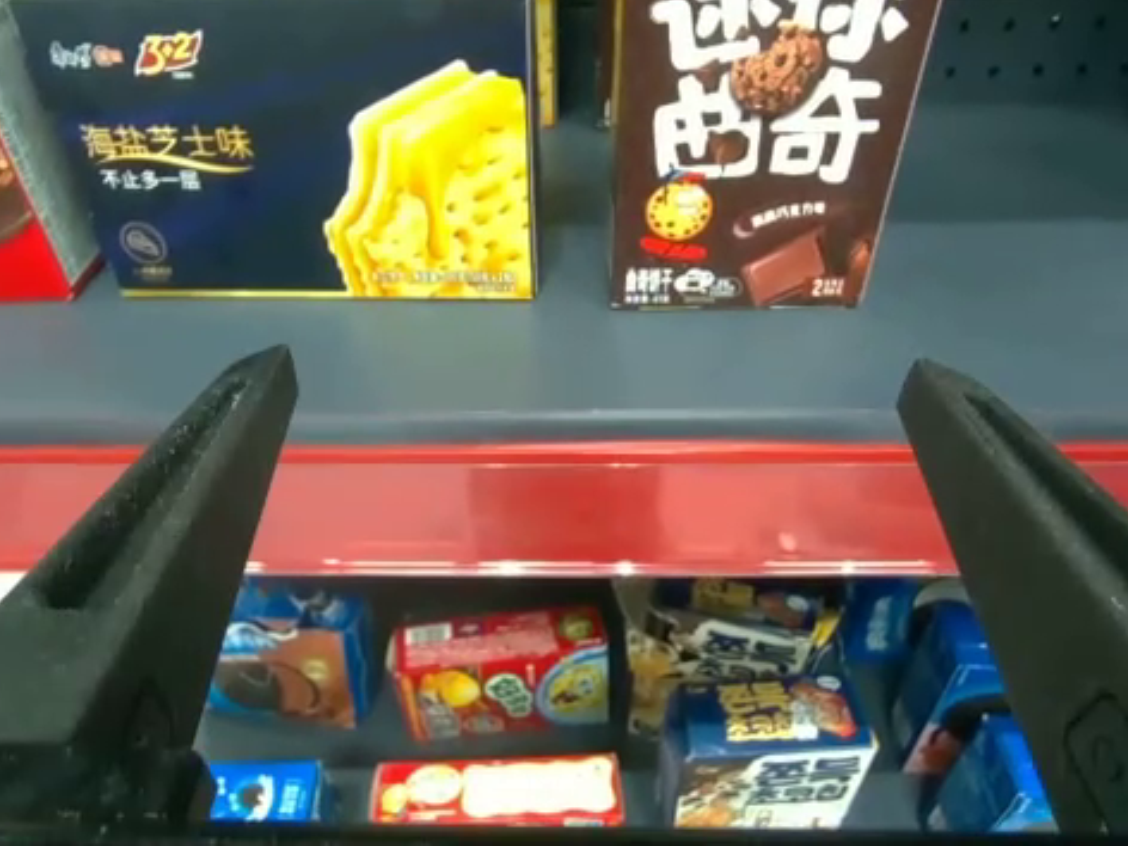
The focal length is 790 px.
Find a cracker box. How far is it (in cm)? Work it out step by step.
Location: (292, 120)
Endpoints: (65, 142), (529, 142)
Apparent size = 529 − 65 = 464 px
True size ≈ 15.6 cm
Depth = focal length × true size ÷ apparent size = 790 × 15.6 ÷ 464 = 26.6 cm
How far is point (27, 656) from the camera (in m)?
0.07
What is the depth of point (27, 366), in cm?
26.6
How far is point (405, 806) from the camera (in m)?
0.47
